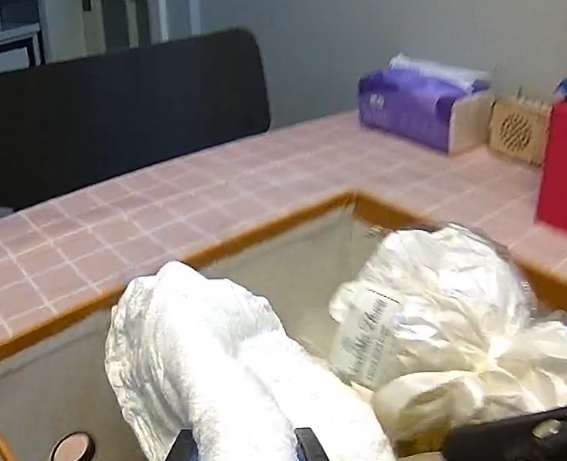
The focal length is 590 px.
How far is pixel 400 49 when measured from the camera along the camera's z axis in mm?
811

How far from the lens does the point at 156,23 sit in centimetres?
121.2

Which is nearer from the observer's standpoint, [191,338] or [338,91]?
[191,338]

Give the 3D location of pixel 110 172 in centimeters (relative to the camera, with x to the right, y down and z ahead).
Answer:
(-21.0, -7.4, 69.7)

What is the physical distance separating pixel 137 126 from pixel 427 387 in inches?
24.02

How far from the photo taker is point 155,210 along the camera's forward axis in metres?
0.550

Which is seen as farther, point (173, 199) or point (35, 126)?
point (35, 126)

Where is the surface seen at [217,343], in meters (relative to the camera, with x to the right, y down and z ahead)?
(-0.018, 0.031, 0.160)

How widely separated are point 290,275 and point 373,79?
1.667 ft

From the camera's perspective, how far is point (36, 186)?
2.139 feet

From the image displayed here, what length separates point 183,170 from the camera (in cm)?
63.7

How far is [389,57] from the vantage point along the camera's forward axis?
83.4cm

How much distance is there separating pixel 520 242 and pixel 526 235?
0.017 meters

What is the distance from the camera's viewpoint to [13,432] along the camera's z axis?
0.204m

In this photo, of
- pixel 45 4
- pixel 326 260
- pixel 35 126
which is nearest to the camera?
pixel 326 260

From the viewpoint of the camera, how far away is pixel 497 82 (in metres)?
0.709

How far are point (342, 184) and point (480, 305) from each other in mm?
427

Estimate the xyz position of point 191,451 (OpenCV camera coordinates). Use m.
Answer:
(-0.020, 0.049, 0.124)

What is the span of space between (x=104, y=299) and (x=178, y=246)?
0.270 m

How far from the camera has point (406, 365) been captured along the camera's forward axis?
0.176m

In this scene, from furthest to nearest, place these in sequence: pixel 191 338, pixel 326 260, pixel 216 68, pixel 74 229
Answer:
pixel 216 68
pixel 74 229
pixel 326 260
pixel 191 338

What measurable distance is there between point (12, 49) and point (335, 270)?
181.2cm

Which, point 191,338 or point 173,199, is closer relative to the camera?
point 191,338
